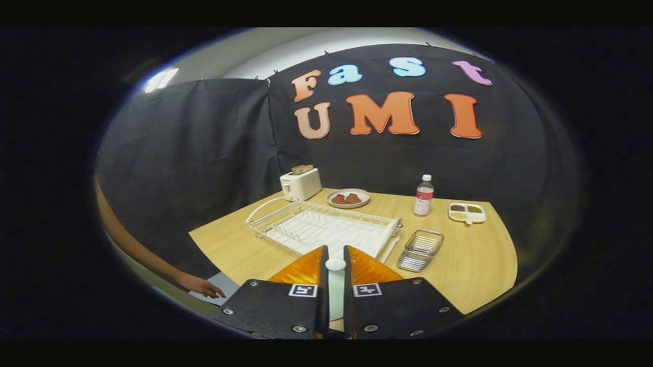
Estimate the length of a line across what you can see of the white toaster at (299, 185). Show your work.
Physical size ~ 20.1 cm
Edge pixels: (282, 189), (320, 182)
Size in the image = sqrt((320 - 282)**2 + (189 - 182)**2) = 39 px
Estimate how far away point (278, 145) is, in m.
1.24
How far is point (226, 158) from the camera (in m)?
0.98
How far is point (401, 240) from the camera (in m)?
0.44
